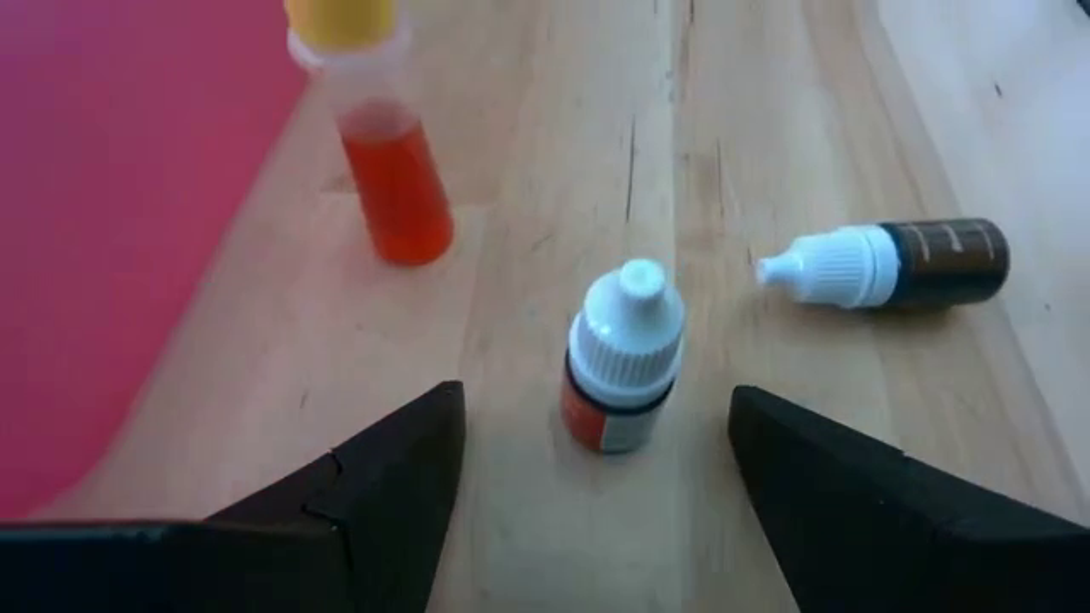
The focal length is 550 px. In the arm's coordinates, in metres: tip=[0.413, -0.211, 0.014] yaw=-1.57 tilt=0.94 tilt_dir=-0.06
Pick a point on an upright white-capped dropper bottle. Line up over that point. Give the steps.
Upright white-capped dropper bottle: at (622, 361)
Where the gripper would land: (600, 407)
Offset right in the picture ≈ -0.003 m
Offset up in the picture ≈ -0.008 m (measured parallel to the ground, though from here the point appears above the landing spot)
Picture right, in the arm's axes = (cos(yaw), sin(yaw)) = (cos(-1.57), sin(-1.57)) = (0.001, -1.000)
Picture up, in the arm's axes = (-sin(yaw), cos(yaw)) = (1.000, 0.001)
Move = offset right × picture right + offset up × picture up = -0.003 × (0.001, -1.000) + (-0.008) × (1.000, 0.001) = (-0.008, 0.003) m
New position = tip + move = (0.413, -0.211) + (-0.008, 0.003) = (0.405, -0.208) m
Distance to move = √((-0.008)² + 0.003²) = 0.009 m
Lined up to begin with (within 0.02 m)? 0.009 < 0.02, so yes
